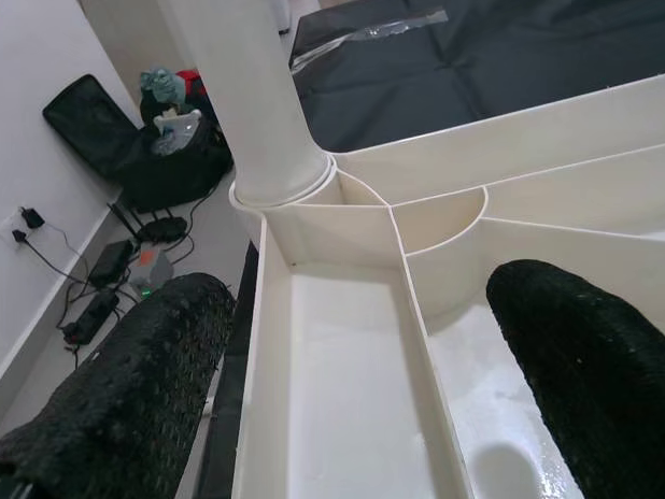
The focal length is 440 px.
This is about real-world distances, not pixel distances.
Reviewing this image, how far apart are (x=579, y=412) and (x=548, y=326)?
0.01 m

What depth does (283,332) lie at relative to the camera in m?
0.18

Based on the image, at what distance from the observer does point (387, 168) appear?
0.22m

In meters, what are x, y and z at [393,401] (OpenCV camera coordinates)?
(0.021, 0.054, 0.154)

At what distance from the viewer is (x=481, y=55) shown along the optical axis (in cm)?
35.2

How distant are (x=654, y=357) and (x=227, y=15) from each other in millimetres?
164

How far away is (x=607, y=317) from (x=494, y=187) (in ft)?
0.41

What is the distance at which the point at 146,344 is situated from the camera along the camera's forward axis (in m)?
0.07

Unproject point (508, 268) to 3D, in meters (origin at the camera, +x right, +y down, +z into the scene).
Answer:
(0.039, 0.004, 0.097)

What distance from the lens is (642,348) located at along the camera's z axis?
0.205 ft

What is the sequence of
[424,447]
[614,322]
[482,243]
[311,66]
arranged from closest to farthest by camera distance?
1. [614,322]
2. [424,447]
3. [482,243]
4. [311,66]

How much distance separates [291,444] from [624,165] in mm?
173

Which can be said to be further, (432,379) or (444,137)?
(444,137)

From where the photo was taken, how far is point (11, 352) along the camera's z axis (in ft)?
4.17

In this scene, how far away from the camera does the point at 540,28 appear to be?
36.5 centimetres

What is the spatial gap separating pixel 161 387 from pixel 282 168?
14.0 cm

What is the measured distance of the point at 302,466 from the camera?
0.474ft

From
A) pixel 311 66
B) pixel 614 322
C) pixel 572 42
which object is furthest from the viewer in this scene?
pixel 311 66

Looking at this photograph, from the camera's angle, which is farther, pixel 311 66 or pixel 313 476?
pixel 311 66

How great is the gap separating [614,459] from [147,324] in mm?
75

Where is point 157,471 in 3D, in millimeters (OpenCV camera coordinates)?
(-26, 34, 66)

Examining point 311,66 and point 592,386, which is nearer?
point 592,386

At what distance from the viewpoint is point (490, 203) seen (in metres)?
0.19
